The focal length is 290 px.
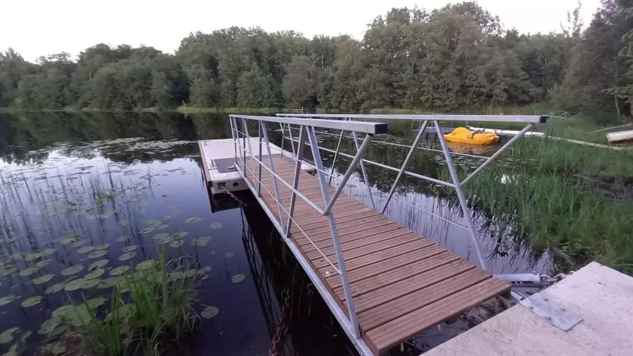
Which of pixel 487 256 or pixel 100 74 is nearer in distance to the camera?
pixel 487 256

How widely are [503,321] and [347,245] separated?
147 centimetres

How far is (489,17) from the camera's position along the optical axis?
1144 inches

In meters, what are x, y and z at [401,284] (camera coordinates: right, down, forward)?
(0.64, 0.81, 2.22)

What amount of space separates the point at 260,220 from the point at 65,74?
2206 inches

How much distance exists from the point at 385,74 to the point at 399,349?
28750mm

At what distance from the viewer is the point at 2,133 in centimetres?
1701

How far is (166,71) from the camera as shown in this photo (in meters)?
40.1

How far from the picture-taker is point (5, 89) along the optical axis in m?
44.6

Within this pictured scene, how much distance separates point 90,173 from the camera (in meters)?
7.40

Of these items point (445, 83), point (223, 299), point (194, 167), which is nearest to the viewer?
point (223, 299)

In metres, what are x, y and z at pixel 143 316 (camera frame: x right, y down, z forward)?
(-1.47, 1.17, 2.46)

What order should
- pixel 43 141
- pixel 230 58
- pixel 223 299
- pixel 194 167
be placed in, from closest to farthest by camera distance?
pixel 223 299 < pixel 194 167 < pixel 43 141 < pixel 230 58

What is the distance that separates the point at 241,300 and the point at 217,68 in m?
40.7

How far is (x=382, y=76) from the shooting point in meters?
28.0

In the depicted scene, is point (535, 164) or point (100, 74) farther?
point (100, 74)

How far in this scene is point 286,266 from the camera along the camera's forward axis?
3765 mm

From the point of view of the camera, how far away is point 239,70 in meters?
37.3

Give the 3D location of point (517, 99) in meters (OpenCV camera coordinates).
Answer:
(16.30, -6.39, 23.96)

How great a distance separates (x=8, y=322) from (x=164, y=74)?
41.0 meters

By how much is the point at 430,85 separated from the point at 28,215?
87.4ft

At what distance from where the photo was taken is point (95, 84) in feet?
127

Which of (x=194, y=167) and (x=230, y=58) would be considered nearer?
(x=194, y=167)
